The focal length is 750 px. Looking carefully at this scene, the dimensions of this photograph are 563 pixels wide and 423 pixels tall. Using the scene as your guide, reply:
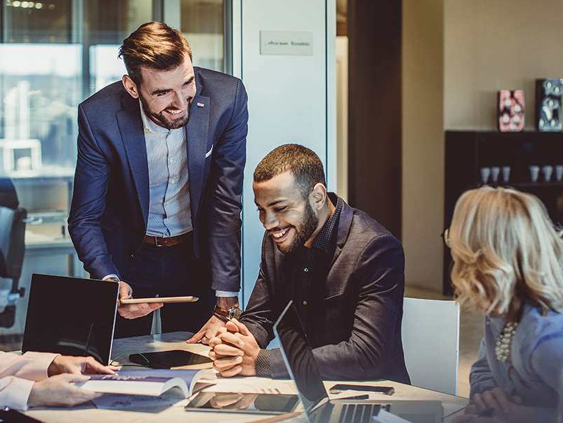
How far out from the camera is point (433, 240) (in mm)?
7887

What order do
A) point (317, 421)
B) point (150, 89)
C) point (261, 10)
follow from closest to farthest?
point (317, 421) < point (150, 89) < point (261, 10)

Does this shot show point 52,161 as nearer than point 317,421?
No

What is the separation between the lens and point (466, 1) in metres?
7.65

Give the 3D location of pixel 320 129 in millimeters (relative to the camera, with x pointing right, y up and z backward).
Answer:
(196, 412, -3809)

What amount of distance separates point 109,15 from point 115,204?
72.9 inches

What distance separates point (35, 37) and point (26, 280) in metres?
1.37

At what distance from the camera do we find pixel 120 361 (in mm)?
2178

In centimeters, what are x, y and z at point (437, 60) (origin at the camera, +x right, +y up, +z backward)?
(155, 150, -764)

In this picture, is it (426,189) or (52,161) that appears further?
(426,189)

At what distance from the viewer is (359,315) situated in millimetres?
2139

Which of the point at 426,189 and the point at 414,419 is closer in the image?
the point at 414,419

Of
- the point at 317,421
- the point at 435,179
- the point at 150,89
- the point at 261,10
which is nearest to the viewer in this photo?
the point at 317,421

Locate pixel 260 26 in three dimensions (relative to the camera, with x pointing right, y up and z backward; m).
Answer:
(-0.10, 0.90, -3.68)

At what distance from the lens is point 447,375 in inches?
91.8

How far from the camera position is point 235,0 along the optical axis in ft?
11.9

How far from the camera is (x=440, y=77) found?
7588 millimetres

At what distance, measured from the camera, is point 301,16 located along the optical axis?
3.74m

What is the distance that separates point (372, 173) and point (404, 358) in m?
6.21

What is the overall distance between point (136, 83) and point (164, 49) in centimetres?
19

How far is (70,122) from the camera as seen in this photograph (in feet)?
14.1

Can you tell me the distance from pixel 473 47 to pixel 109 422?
682 centimetres

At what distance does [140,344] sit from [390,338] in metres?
0.82
